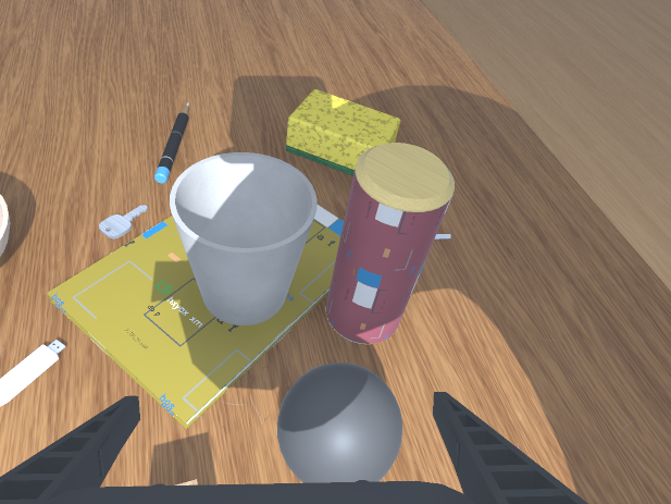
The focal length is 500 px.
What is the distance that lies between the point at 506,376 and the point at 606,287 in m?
0.14

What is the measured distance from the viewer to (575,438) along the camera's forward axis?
31.9cm

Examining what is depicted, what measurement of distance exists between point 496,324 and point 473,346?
2.9cm

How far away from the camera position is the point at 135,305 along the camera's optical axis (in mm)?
328

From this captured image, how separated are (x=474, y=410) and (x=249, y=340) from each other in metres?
0.15

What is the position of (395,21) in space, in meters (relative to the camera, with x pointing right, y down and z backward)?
(0.083, -0.318, -0.691)

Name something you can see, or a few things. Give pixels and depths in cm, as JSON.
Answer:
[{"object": "plug", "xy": [24, 373], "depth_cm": 29.3}, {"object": "ball", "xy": [339, 426], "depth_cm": 23.7}, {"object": "book", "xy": [174, 321], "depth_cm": 32.4}, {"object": "pen", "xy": [172, 146], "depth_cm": 43.7}, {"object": "key", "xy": [120, 223], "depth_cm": 38.1}, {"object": "sponge", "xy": [337, 131], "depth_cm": 43.8}]

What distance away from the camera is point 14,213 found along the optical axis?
1.236 feet

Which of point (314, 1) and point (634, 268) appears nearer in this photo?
point (634, 268)

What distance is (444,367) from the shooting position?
0.34m

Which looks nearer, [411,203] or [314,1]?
[411,203]

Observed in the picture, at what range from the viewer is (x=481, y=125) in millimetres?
546

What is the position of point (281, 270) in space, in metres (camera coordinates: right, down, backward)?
(-0.031, 0.011, -0.287)

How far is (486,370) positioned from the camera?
0.34 meters

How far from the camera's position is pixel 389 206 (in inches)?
9.67

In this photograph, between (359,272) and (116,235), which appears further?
(116,235)

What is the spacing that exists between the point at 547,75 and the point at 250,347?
108.88 inches

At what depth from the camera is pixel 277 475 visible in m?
0.28
